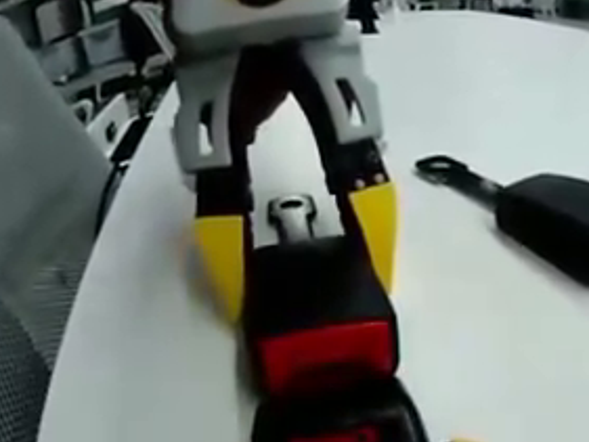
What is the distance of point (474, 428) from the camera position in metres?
0.123

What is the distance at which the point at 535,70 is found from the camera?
0.554 m

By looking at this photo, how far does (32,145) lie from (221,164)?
0.211 metres

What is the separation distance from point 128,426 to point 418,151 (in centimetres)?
26.9

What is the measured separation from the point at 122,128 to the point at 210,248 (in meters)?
0.796

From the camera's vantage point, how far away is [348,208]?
187 mm

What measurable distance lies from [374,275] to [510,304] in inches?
2.52

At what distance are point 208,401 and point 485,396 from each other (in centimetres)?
10.0

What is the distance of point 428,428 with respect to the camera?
12.7cm

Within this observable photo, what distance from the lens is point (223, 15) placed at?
16.9cm

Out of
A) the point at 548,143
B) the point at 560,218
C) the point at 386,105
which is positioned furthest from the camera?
the point at 386,105

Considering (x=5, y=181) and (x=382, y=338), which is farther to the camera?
(x=5, y=181)

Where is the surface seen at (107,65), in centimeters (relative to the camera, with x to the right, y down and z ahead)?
(-99.6, -83.0, 210.9)

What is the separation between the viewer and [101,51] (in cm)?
209.0

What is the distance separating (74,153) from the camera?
1.116 feet

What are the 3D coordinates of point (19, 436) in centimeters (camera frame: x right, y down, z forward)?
(-13.2, 9.7, 16.1)

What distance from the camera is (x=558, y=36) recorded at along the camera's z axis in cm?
89.2

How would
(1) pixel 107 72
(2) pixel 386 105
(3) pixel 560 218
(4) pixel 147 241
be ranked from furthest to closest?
(1) pixel 107 72 → (2) pixel 386 105 → (4) pixel 147 241 → (3) pixel 560 218

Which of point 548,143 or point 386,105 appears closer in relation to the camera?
point 548,143

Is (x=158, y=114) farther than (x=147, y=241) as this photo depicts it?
Yes

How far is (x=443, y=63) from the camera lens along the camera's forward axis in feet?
2.021

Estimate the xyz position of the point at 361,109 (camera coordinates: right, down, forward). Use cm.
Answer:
(3.0, -5.1, 19.5)

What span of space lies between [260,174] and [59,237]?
0.524 feet
